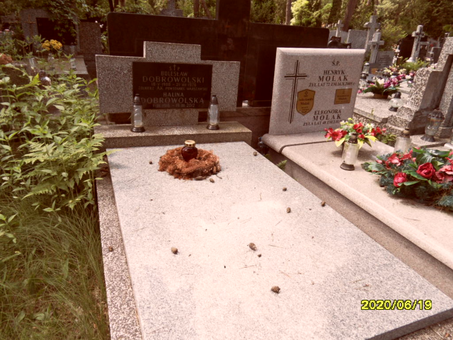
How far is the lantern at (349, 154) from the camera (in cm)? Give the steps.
Edges: (354, 132), (347, 170)
Physical span: about 24.1 cm
Span in pixels = sqrt((354 - 347)^2 + (170 - 132)^2) = 39 px
Focal length: about 310 px
Distance from the camera = focal length * physical span / span in pixels = 310 * 24.1 / 39 = 191.6 cm
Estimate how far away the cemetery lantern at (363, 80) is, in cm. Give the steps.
Edges: (365, 73), (361, 89)
Physical span: about 27.8 cm
Span in pixels = sqrt((365 - 361)^2 + (89 - 73)^2) = 16 px
Distance from the camera = focal length * physical span / span in pixels = 310 * 27.8 / 16 = 538.6 cm
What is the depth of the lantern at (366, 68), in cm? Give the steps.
Edges: (367, 61), (365, 74)
Physical span: about 29.9 cm
Span in pixels = sqrt((367 - 365)^2 + (74 - 61)^2) = 13 px
Distance from the camera = focal length * physical span / span in pixels = 310 * 29.9 / 13 = 713.0 cm
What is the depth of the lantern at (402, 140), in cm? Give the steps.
Edges: (406, 127), (402, 152)
Physical span: about 18.9 cm
Span in pixels = sqrt((406 - 402)^2 + (152 - 127)^2) = 25 px
Distance from the camera = focal length * physical span / span in pixels = 310 * 18.9 / 25 = 234.4 cm
